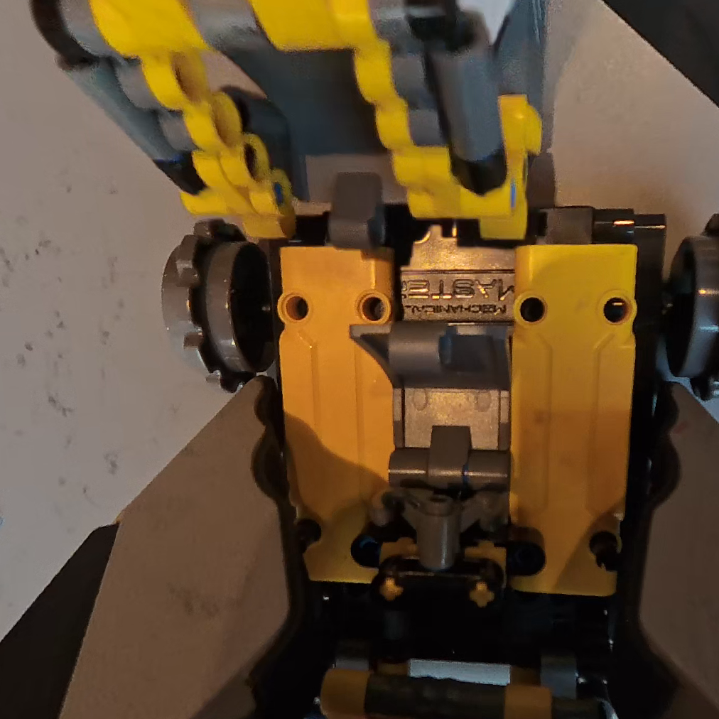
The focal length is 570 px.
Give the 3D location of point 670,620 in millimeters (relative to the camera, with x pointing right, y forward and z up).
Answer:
(40, 63, -33)

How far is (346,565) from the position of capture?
11.6 centimetres

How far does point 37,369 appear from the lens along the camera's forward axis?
0.623ft

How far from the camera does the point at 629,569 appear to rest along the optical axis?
0.072 m

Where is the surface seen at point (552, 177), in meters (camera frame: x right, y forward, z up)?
(0.050, 0.143, 0.045)

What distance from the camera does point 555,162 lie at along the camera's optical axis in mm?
143

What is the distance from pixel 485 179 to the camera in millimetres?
87

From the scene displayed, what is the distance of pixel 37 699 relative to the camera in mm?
68

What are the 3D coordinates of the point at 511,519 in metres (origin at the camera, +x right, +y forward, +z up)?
(0.030, 0.105, -0.031)

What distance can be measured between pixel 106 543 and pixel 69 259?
11.5cm

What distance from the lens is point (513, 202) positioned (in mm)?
98

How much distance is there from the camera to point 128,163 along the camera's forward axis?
0.176m

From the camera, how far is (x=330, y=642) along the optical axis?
11.5 centimetres
